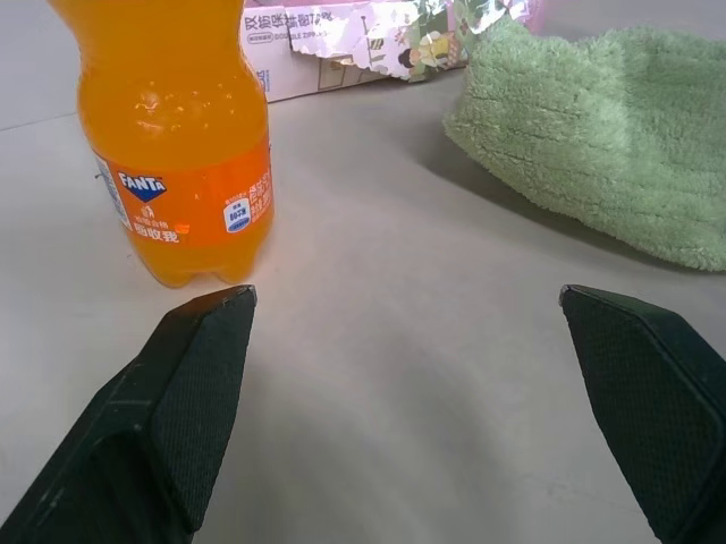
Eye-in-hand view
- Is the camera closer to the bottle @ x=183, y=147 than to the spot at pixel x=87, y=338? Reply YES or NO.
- YES.
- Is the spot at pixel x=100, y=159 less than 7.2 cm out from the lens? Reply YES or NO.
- NO.
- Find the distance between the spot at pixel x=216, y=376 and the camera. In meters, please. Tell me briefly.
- In camera coordinates, the spot at pixel x=216, y=376 has a depth of 0.078 m.
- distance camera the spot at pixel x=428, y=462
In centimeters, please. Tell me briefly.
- The spot at pixel x=428, y=462 is at a depth of 13.4 cm.
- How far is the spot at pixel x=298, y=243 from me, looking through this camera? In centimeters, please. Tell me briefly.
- From the lens, the spot at pixel x=298, y=243 is about 19.4 cm away.
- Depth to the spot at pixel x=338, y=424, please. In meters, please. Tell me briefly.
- From the lens, the spot at pixel x=338, y=424 is about 0.139 m away.
